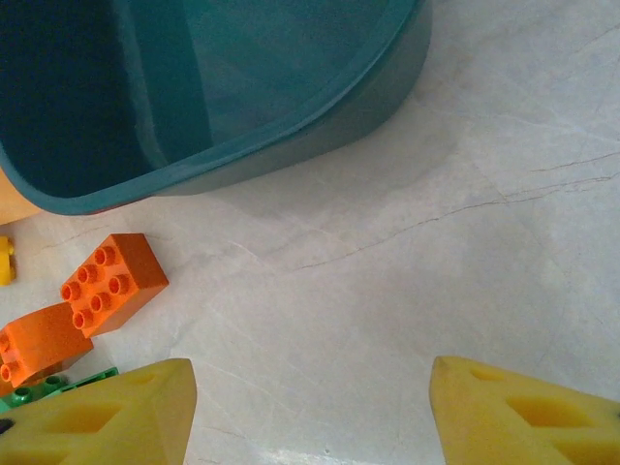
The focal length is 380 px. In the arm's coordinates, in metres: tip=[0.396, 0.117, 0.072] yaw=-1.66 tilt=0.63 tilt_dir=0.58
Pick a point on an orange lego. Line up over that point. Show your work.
Orange lego: at (114, 283)
Going straight down, the gripper lands at: (373, 326)
Offset right in the picture ≈ -0.118 m
Offset up in the picture ≈ 0.014 m
Picture right, in the arm's axes = (cos(yaw), sin(yaw)) = (cos(-1.66), sin(-1.66)) = (-0.089, -0.996)
Picture up, in the arm's axes = (-sin(yaw), cos(yaw)) = (0.996, -0.089)
Move = offset right * picture right + offset up * picture up = -0.118 * (-0.089, -0.996) + 0.014 * (0.996, -0.089) = (0.024, 0.116) m
Goal = tip + move = (0.396, 0.117) + (0.024, 0.116) = (0.420, 0.233) m
Distance to move = sqrt(0.024^2 + 0.116^2) = 0.118 m
Lined up already (within 0.02 m)? 0.118 >= 0.02, so no
